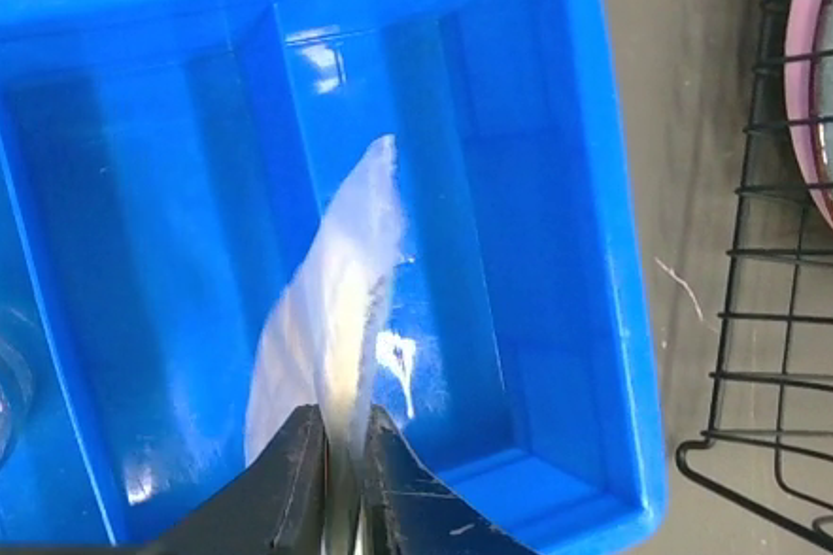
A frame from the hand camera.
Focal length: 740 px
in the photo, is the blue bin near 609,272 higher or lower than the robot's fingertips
higher
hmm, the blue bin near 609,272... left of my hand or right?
right
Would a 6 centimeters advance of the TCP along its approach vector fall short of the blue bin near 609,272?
yes
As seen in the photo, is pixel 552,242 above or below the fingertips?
above
